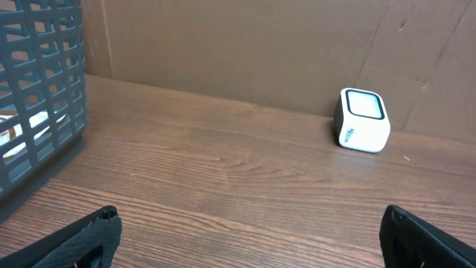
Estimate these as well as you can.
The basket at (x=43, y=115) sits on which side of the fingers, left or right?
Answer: left
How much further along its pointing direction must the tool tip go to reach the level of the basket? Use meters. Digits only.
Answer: 0.186
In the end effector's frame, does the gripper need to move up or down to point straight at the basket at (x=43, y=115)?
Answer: down
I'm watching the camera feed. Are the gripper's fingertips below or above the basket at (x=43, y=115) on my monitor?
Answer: below
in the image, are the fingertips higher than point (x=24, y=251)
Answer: yes
